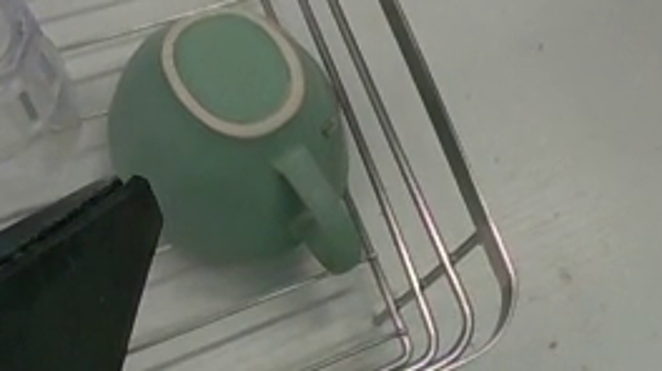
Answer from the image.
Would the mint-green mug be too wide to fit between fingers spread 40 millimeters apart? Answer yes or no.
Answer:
yes
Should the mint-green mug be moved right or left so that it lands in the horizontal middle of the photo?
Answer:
right
